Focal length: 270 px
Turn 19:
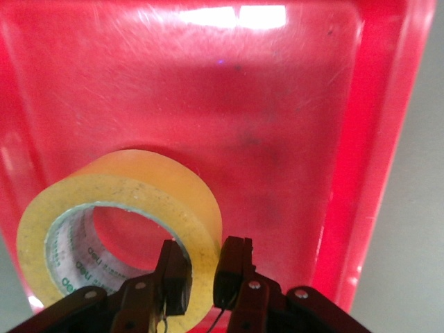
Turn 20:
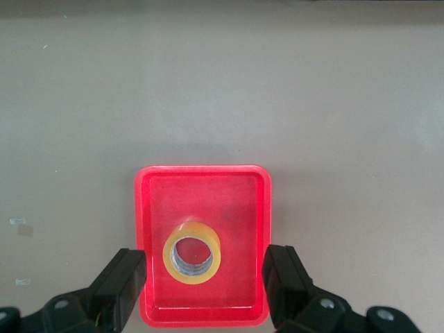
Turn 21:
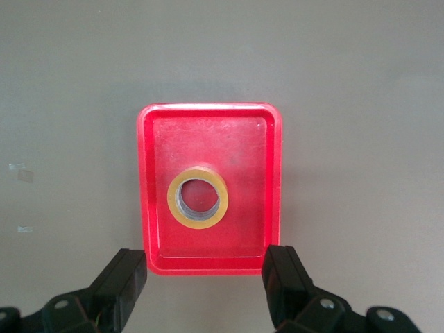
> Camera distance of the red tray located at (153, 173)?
52.8 centimetres.
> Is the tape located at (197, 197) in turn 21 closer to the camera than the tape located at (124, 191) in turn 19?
Nope.
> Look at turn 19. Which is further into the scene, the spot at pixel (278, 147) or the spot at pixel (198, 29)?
The spot at pixel (278, 147).
